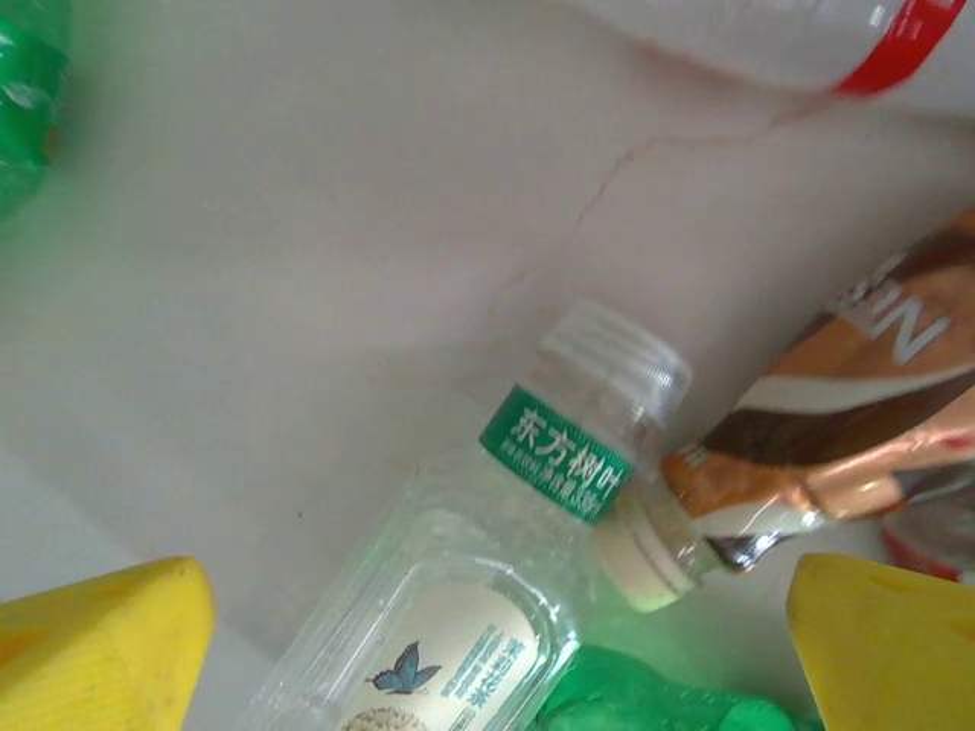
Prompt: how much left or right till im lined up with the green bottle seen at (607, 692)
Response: right 30 millimeters

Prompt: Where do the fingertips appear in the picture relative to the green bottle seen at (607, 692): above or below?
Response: above

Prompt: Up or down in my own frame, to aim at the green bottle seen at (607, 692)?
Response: down

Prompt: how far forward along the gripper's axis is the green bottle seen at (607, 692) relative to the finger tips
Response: 38 millimeters

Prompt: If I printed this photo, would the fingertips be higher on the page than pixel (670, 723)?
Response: yes

